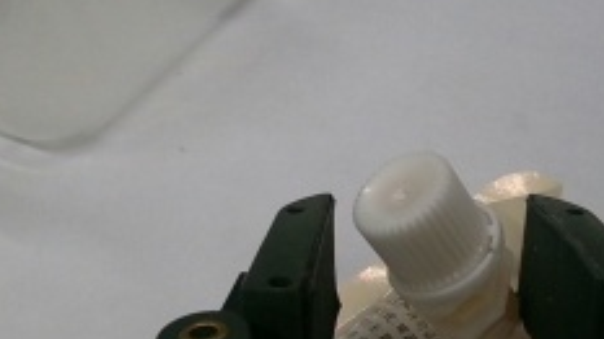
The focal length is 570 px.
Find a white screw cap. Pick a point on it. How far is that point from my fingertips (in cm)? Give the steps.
Where the fingertips would meet: pixel (424, 252), depth ≈ 11.2 cm
White screw cap: pixel (431, 234), depth ≈ 8.6 cm
Ahead = object depth - fingertip depth = 8.6 - 11.2 = -2.6 cm
Right of the fingertips ≈ -0.1 cm
Down from the fingertips ≈ -0.4 cm
Distance = √(ahead² + right² + down²) = √((-2.6)² + (-0.1)² + (-0.4)²) = 2.6 cm
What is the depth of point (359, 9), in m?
0.234
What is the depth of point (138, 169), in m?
0.186
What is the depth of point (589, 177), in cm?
16.4
